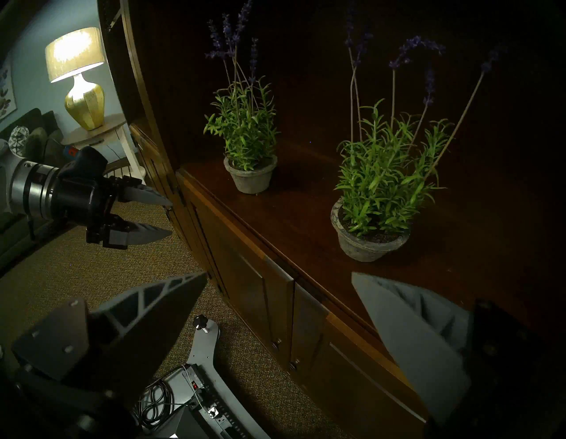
(1) 20 centimeters — is the spot at 299,227 closer than that to the camera?
Solution: no
(2) Please report the distance between the lens and the spot at 278,301.
Solution: 36.8 centimeters
(3) Say which is more distant from the camera: the spot at 139,170 or the spot at 406,133.
Solution: the spot at 139,170
(4) Work out how far the spot at 198,191 is from the camera's viewpoint.
Solution: 45.0 centimeters
(5) How far from the camera would you say the spot at 187,118 is?
Solution: 48.2 centimeters
(6) Does the gap between the lens and the spot at 157,254 exceed 83 centimeters?
Solution: yes
